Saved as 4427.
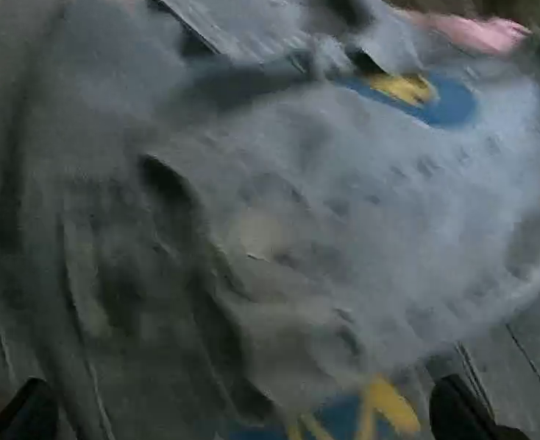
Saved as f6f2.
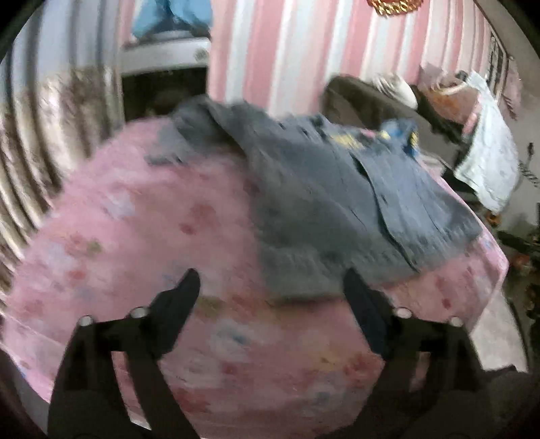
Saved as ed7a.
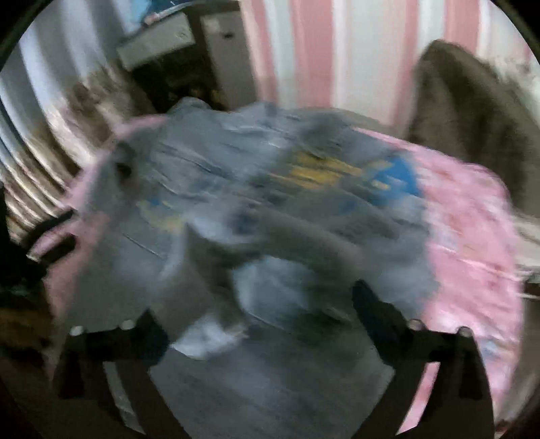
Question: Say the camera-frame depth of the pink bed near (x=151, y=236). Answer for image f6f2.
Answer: Around 21.3 cm.

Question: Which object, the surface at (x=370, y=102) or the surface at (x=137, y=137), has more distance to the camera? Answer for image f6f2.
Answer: The surface at (x=370, y=102).

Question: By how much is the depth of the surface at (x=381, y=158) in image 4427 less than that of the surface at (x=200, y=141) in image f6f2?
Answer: 21.1 cm.

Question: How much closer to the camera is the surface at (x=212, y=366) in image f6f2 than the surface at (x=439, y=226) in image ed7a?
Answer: 7.4 cm.

